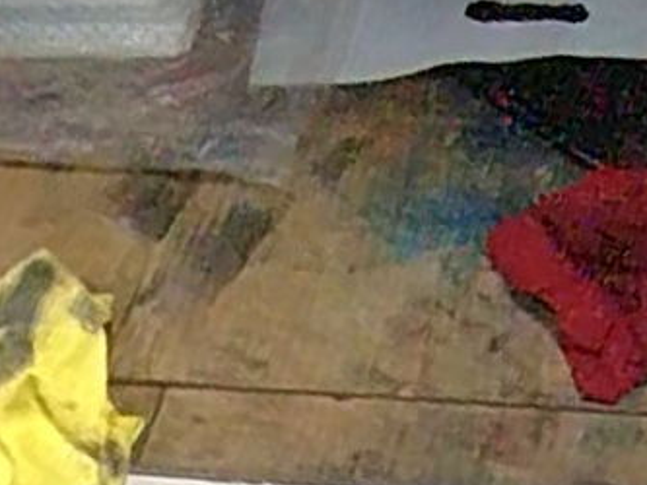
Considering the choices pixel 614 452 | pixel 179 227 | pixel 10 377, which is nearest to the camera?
pixel 614 452

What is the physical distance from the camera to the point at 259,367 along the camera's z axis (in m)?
0.610

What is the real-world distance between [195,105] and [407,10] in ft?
1.048

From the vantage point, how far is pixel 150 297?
65.1cm

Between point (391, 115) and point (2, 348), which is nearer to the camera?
point (2, 348)

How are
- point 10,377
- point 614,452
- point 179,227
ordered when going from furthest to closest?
point 179,227 → point 10,377 → point 614,452

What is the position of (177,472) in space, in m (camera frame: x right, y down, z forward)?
(-0.066, 0.105, 0.583)

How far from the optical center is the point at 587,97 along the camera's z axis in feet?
2.272

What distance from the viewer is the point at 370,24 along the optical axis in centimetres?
104.7

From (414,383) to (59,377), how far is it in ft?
0.533

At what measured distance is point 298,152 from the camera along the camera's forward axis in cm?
72.3

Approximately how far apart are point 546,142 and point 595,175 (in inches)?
2.05

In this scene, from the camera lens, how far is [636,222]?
61.9 cm

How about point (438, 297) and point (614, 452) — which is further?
point (438, 297)

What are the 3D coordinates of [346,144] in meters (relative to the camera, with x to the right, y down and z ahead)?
(0.014, -0.056, 0.720)

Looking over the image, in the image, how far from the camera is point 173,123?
0.733 m

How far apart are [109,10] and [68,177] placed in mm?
130

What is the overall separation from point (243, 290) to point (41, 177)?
0.507 ft

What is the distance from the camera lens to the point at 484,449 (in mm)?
558

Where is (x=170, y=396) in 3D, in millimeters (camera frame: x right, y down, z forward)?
(-72, 73, 603)

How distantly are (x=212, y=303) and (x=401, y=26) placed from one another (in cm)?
44.8

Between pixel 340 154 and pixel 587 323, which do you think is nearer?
pixel 587 323

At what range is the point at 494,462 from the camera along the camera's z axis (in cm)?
55.2
